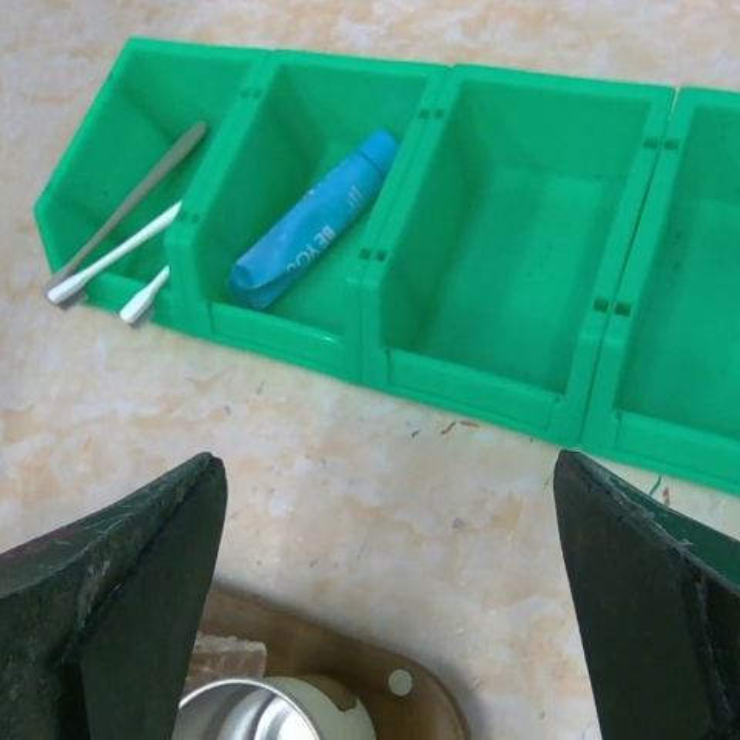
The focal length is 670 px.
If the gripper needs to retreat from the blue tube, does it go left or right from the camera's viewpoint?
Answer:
Right
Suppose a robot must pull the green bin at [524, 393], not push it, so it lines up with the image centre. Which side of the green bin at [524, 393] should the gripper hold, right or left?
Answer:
Left
